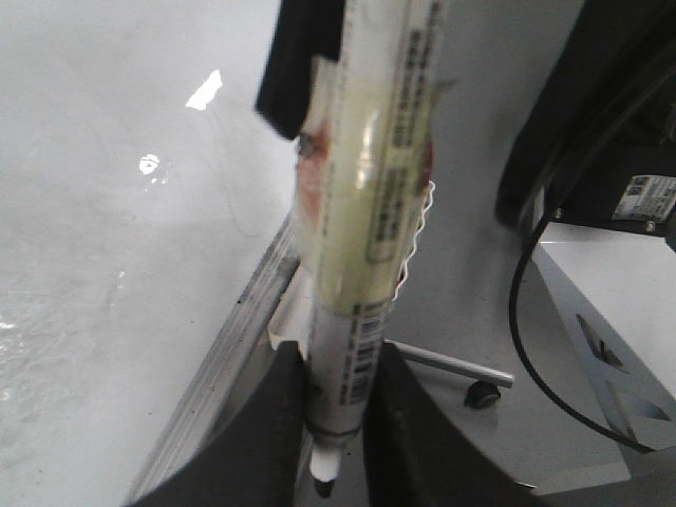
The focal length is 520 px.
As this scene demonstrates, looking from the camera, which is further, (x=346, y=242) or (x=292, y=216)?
(x=292, y=216)

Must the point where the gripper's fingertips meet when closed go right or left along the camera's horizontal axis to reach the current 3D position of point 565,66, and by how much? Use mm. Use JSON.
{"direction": "right", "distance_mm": 45}

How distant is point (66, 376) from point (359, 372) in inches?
6.64

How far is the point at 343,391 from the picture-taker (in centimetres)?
9.5

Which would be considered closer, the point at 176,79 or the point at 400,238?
the point at 400,238

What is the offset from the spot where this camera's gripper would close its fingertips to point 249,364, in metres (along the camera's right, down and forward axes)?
(-0.046, 0.036, 0.157)

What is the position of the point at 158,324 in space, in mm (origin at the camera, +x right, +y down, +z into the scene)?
(-84, 43, 245)

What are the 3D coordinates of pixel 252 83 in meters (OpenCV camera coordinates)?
(-0.054, -0.094, 0.330)

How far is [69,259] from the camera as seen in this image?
22.6 cm

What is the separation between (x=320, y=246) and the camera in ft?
0.280

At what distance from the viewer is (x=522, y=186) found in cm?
10.9

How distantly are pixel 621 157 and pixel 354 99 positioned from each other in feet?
1.231

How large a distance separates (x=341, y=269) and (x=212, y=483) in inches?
1.37

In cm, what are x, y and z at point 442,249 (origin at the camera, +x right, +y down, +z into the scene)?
(27.5, 4.7, 138.5)

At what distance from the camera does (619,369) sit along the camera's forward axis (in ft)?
1.396

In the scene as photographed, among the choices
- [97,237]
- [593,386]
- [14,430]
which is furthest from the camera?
[593,386]

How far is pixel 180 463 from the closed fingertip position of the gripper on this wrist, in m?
0.149

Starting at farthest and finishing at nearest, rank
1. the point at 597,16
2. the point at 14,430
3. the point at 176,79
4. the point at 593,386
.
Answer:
the point at 593,386
the point at 176,79
the point at 14,430
the point at 597,16

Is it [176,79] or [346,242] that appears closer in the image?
[346,242]

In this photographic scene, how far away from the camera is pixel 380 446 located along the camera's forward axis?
0.289 ft

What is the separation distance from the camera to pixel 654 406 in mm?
405

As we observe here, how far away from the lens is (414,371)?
119.4 centimetres

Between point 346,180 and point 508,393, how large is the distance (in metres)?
1.197

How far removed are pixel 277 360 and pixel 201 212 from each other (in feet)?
0.626

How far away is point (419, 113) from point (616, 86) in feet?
0.179

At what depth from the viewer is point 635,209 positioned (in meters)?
0.417

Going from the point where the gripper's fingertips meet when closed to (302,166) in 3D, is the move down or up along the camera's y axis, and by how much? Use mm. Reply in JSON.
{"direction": "up", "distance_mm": 46}
